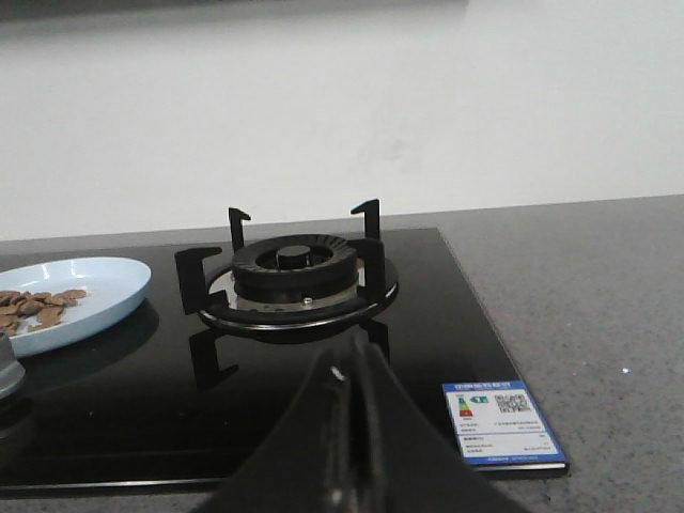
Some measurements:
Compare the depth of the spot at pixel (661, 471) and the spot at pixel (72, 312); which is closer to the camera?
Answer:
the spot at pixel (661, 471)
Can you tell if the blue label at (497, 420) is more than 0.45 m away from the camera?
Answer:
no
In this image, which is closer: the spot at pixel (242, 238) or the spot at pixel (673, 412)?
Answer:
the spot at pixel (673, 412)
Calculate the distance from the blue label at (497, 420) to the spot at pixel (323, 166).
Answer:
about 0.502 m
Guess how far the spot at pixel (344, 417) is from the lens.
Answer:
about 0.090 m
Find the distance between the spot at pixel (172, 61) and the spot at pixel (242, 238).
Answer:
about 0.293 m
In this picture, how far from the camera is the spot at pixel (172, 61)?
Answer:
about 0.677 m
